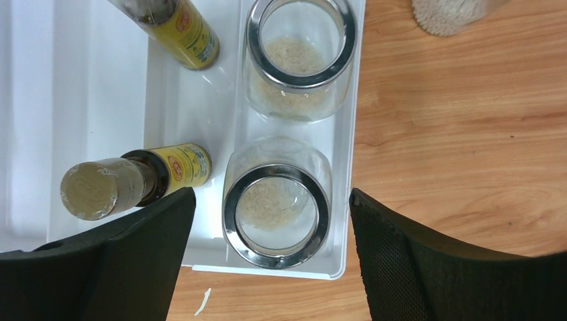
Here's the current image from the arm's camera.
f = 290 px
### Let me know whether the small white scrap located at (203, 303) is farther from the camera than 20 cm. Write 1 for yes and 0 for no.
1

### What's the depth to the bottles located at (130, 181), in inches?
5.7

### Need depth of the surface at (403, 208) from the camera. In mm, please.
288

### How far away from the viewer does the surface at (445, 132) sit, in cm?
28.4

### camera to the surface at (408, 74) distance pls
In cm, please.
28.2

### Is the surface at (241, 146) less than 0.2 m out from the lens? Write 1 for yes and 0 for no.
0

